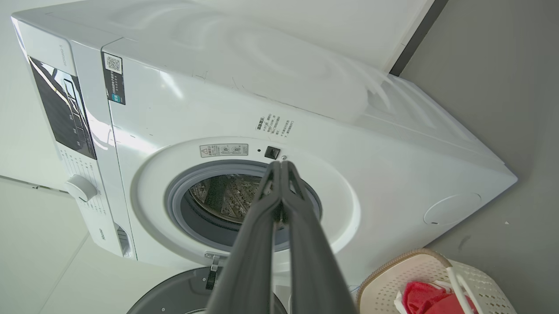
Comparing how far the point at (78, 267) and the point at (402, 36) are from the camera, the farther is the point at (78, 267).
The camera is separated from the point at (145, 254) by 593 mm.
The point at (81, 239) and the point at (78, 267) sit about 132 mm from each other.
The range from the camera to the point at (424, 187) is 402 mm.
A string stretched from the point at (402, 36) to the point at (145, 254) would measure 1108 mm.
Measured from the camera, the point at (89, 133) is 338 mm away.
